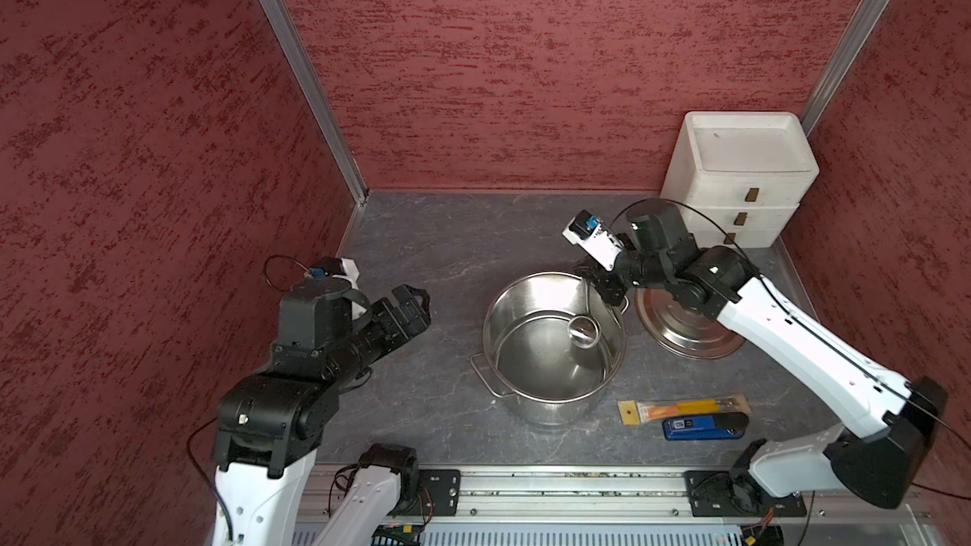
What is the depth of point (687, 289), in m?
0.509
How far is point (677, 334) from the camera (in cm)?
94.0
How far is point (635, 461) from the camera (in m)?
0.793
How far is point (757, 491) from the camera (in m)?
0.648
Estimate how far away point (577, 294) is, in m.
0.788
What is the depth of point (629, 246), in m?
0.673
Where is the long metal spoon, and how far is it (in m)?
(450, 367), 0.905 m
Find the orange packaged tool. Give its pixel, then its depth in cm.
(632, 413), 83.7 cm
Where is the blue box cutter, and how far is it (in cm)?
(715, 425), 78.8 cm
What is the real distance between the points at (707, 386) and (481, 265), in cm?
58.5
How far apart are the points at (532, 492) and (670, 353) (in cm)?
39.6
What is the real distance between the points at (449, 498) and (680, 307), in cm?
62.0
